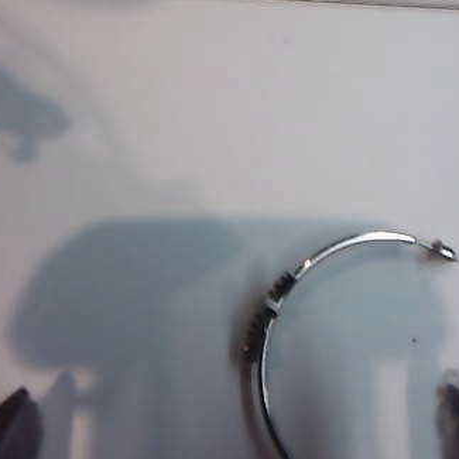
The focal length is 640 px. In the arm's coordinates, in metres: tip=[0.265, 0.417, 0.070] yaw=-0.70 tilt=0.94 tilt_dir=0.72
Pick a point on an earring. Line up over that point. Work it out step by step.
Earring: at (331, 349)
Going straight down, the gripper lands at: (225, 393)
Offset right in the picture ≈ 0.021 m
Offset up in the picture ≈ 0.008 m
Picture right, in the arm's axes = (cos(yaw), sin(yaw)) = (cos(-0.70), sin(-0.70)) = (0.765, -0.644)
Picture up, in the arm's axes = (-sin(yaw), cos(yaw)) = (0.644, 0.765)
Move = offset right · picture right + offset up · picture up = 0.021 · (0.765, -0.644) + 0.008 · (0.644, 0.765) = (0.021, -0.007) m
Target = tip + move = (0.265, 0.417) + (0.021, -0.007) = (0.286, 0.410) m
Length of the move = √(0.021² + (-0.007)²) = 0.022 m
Lined up before moving (within 0.02 m)? 0.022 ≥ 0.02, so no
